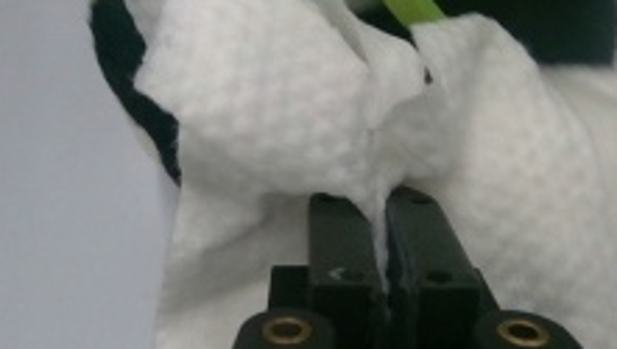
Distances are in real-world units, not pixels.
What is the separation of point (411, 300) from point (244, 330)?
0.068 ft

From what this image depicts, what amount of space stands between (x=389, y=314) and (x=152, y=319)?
12.5 cm

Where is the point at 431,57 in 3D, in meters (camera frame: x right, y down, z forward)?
(0.020, -0.019, 0.101)

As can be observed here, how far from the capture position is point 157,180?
0.219m

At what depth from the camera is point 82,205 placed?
0.210 meters

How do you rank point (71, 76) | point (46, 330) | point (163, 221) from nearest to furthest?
1. point (46, 330)
2. point (163, 221)
3. point (71, 76)

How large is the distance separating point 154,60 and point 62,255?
0.128 m

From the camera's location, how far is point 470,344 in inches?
2.71

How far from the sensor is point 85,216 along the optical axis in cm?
20.8

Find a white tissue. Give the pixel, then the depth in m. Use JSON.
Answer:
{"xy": [302, 90], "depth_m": 0.095}

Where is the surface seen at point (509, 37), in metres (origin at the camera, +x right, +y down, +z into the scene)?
(0.037, -0.025, 0.113)

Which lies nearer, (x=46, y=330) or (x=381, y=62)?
(x=381, y=62)

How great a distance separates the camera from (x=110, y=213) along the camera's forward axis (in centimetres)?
20.9

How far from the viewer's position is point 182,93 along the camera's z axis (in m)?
0.092

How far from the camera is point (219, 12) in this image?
0.094 metres

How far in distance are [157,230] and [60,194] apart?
0.123 feet

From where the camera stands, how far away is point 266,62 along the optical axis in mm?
94

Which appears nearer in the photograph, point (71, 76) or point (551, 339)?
point (551, 339)
